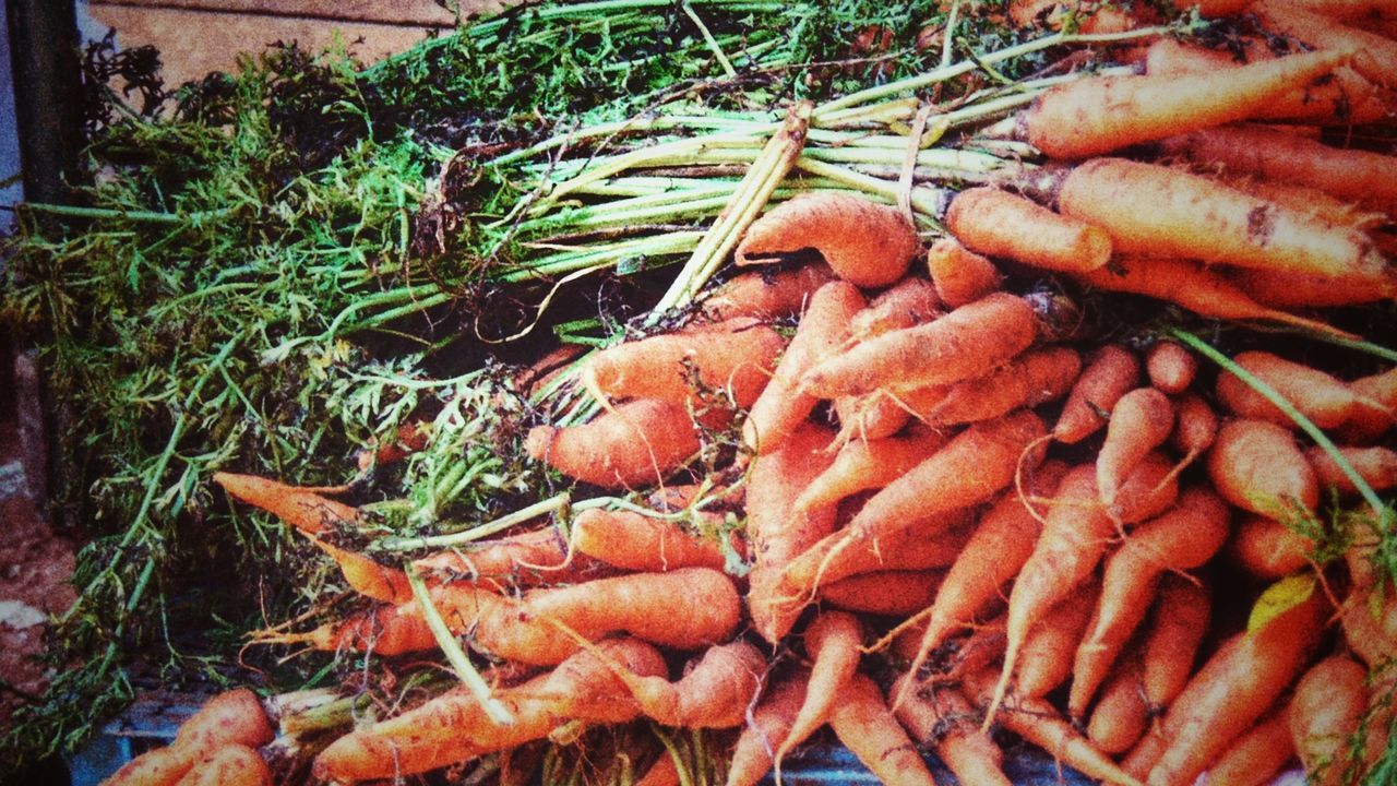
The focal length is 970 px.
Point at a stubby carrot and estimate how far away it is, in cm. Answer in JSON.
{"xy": [1160, 103], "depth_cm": 42.2}
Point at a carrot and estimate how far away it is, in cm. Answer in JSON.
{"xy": [480, 731], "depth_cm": 43.9}
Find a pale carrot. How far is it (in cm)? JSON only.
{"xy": [1026, 231], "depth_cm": 42.4}
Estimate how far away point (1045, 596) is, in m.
0.432
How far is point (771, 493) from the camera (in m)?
0.478
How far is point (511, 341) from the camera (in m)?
0.567
